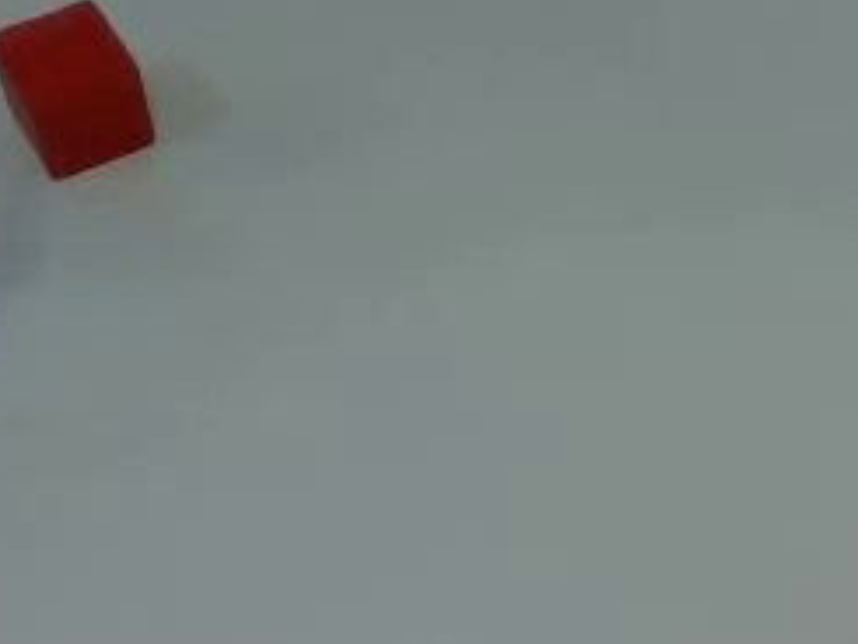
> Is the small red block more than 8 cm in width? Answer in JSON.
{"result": false}
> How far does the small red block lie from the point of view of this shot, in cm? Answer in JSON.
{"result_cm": 52.7}
